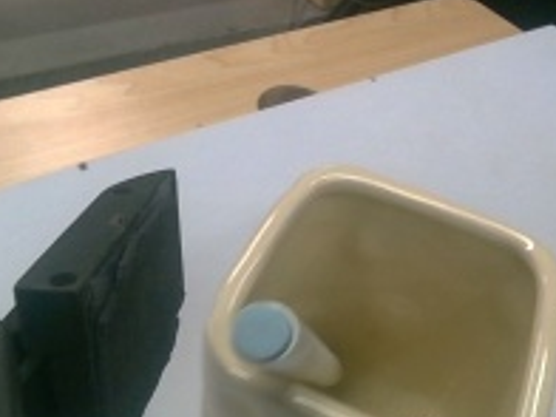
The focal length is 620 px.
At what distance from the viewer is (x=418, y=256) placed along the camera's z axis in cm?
19.3

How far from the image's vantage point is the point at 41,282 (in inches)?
2.71

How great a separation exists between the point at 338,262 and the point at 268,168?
0.152 metres

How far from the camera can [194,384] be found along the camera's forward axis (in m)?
0.252

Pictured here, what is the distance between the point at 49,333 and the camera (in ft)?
0.227

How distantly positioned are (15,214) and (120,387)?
254mm

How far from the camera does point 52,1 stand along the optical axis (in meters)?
1.847

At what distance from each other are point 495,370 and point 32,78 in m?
1.570

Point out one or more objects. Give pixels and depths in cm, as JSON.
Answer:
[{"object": "cup", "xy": [381, 361], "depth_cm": 23.5}]

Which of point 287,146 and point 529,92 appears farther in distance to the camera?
point 529,92

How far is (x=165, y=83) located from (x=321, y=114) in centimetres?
11.7

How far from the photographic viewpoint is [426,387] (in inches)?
9.25

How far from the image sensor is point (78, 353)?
0.070m

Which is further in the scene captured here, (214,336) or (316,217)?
(316,217)

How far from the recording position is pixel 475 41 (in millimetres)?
519

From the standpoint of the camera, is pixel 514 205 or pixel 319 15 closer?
pixel 514 205

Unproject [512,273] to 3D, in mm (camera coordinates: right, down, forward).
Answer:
(68, 19, 174)

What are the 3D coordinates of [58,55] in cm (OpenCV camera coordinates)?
(-57.3, -40.2, 164.7)
